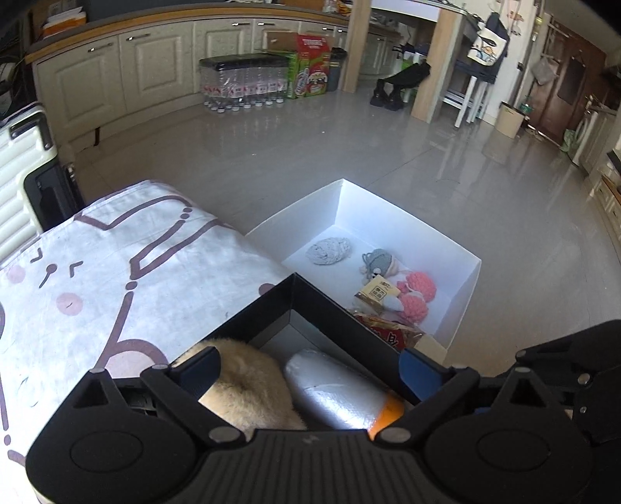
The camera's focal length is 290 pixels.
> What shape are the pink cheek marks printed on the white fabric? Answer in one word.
Round
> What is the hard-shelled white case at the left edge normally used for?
It is normally used for packing and carrying belongings when travelling.
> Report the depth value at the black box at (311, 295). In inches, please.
8.3
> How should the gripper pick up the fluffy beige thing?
Close on it gently and lift slowly so the soft fur isn't pulled.
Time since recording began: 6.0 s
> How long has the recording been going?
6.0 s
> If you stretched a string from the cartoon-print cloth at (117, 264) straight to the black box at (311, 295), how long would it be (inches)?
9.3
